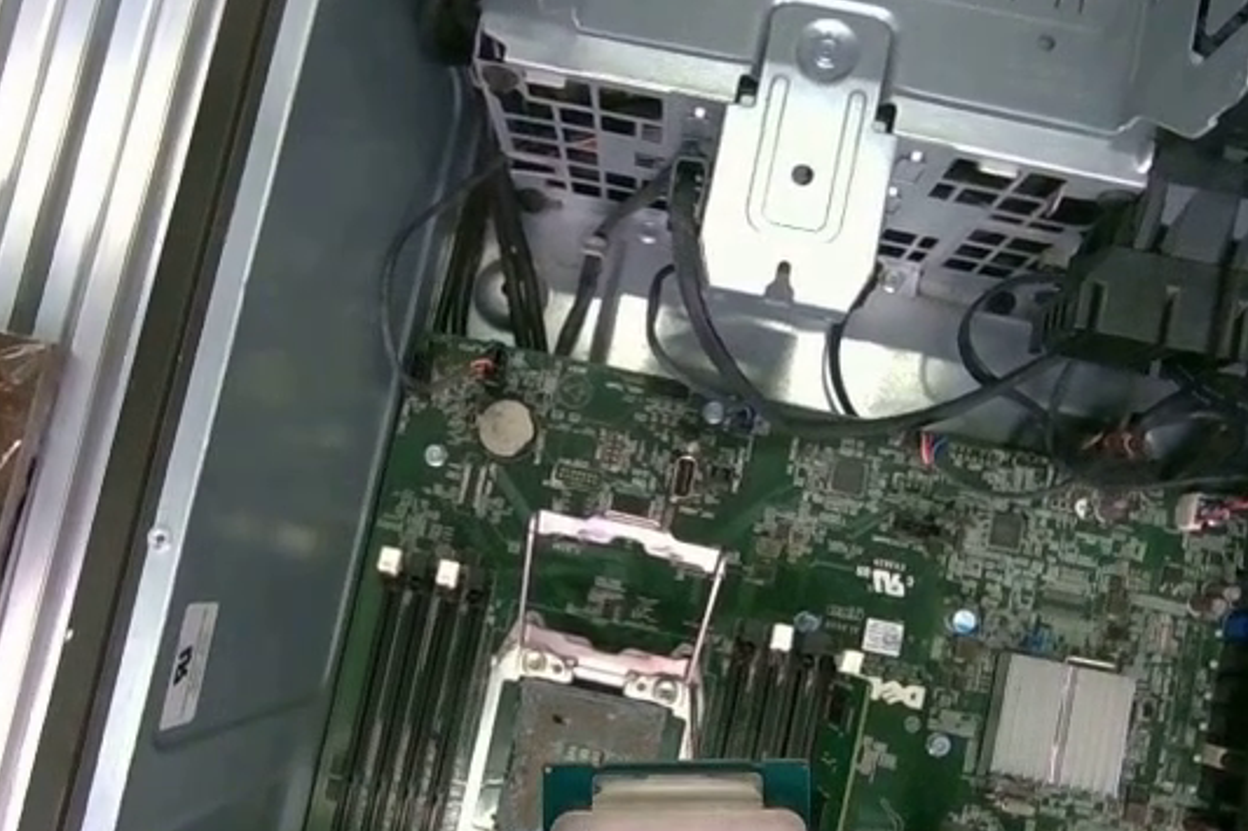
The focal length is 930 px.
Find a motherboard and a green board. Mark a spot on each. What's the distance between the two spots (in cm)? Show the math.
Motherboard: at (982, 651), depth ~ 32.5 cm
Green board: at (860, 551), depth ~ 32.9 cm
Difference across the image ~ 5.5 cm
Depth difference = 32.9 - 32.5 = 0.4 cm
Total distance = sqrt(difference across the image**2 + depth difference**2) = sqrt(5.5**2 + 0.4**2) = 5.5 cm
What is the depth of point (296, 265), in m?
0.219
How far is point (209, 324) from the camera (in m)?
0.187
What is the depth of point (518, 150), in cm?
31.9
